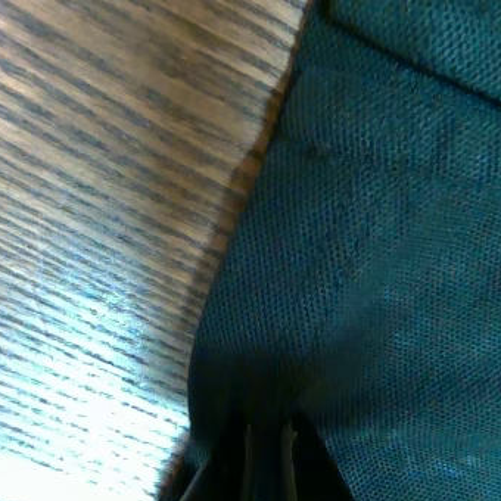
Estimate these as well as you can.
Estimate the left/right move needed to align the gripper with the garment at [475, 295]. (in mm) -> Estimate: 41 mm right.
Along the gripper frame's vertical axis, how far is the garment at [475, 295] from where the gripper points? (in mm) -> It's 26 mm up.
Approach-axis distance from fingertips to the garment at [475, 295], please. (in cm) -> I'd say 1 cm.
